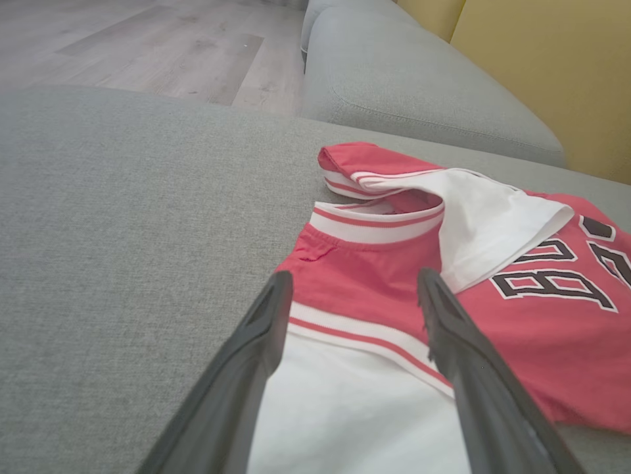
What's the camera depth reading for the yellow backrest at (590,85)? No need to be exact.

658 mm.

How far is the spot at (286,109) from me, looking through this camera? No need to be exact.

1346 mm.

Please tell me whether the spot at (102,444) or the spot at (488,319) is farther from the camera.

The spot at (488,319).

How far into the scene is the spot at (204,18), counting from the camera? No need to be exact.

2235 mm.

Please report the distance between the lens and the spot at (407,298). No need to be exact.

190 mm.

Depth of the spot at (373,366) from the viewer? No need to be exact.

158 mm.

depth from camera for the spot at (454,26)
No need to be exact.

1420 mm.

Let me check the distance from the spot at (407,298) to the yellow backrest at (590,85). No need to be exact.

830 mm.

